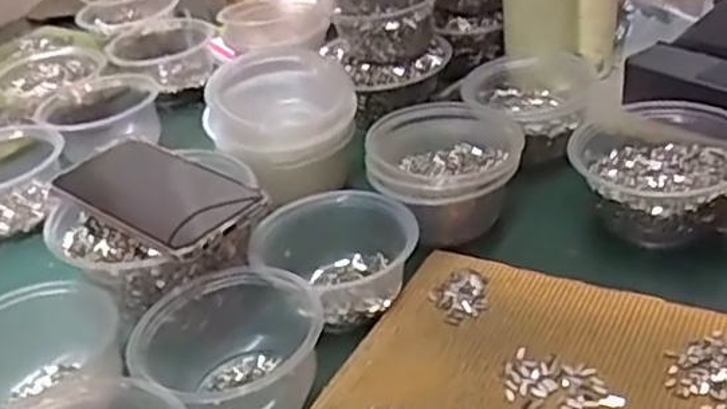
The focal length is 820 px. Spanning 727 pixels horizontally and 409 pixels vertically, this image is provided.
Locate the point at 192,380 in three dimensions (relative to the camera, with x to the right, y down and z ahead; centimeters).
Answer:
(-10.6, 11.0, 51.1)

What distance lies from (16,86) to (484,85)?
1.574 feet

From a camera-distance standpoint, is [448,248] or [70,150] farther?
[70,150]

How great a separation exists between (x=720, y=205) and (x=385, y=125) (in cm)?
25.7

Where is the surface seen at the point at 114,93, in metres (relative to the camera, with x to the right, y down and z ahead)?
(-0.258, -0.115, 0.881)

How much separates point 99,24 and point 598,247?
645 mm

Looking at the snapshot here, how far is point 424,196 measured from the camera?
583 mm

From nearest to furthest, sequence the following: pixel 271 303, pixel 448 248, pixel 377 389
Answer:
pixel 377 389 → pixel 271 303 → pixel 448 248

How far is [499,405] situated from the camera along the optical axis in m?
0.471

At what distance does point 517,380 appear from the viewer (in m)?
0.483

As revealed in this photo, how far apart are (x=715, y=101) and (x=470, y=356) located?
0.302 m

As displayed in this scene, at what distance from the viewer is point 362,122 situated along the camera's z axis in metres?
0.774

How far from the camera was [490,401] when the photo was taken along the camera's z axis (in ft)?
1.557

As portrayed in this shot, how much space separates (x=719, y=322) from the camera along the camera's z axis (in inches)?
19.37

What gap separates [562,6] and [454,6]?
11.4cm

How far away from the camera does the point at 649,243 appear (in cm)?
58.1

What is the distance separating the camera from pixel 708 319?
1.623ft

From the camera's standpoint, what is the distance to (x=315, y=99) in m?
0.707

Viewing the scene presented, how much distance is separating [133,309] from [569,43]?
0.494 meters

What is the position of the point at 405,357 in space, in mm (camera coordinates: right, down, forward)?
(27, 98, 517)

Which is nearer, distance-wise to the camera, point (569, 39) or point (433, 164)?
point (433, 164)

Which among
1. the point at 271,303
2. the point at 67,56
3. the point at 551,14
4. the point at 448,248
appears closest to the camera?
the point at 271,303

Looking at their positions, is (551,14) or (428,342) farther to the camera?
(551,14)
